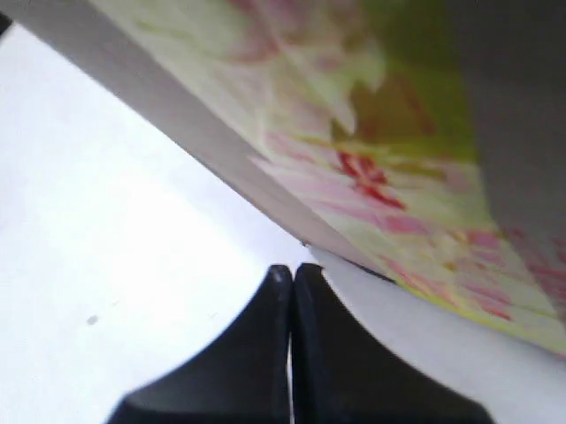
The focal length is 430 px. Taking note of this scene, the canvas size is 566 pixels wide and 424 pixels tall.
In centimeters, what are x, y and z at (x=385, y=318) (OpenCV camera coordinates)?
(4.6, 5.5, 19.5)

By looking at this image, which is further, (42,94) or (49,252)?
(42,94)

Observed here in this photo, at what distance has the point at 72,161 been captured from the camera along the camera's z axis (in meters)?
0.37

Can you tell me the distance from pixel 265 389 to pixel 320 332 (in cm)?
2.4

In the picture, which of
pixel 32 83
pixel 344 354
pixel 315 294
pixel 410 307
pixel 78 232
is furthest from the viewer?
pixel 32 83

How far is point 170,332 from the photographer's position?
245 millimetres

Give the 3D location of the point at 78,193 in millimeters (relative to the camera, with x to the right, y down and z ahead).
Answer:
(-160, -2, 345)

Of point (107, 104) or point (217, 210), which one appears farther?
point (107, 104)

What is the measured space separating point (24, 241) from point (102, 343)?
5.40 inches

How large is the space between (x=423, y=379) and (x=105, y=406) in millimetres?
230

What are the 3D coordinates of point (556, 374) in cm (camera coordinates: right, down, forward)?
(9.9, 6.5, 15.8)

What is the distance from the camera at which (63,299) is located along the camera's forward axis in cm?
29.7

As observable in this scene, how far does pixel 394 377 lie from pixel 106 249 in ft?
0.89

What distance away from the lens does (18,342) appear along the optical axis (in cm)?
29.7

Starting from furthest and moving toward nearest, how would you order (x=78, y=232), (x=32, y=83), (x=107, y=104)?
(x=32, y=83) → (x=107, y=104) → (x=78, y=232)

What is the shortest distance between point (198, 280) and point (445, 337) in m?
0.14

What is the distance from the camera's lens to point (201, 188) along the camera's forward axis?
0.29 meters

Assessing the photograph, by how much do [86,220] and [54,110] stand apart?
159mm

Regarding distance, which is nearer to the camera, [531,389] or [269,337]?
[269,337]

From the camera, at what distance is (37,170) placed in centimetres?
38.8

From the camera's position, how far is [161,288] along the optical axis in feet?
0.86

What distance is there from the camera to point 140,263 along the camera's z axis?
0.28 m

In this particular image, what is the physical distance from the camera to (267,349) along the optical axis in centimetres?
7.4
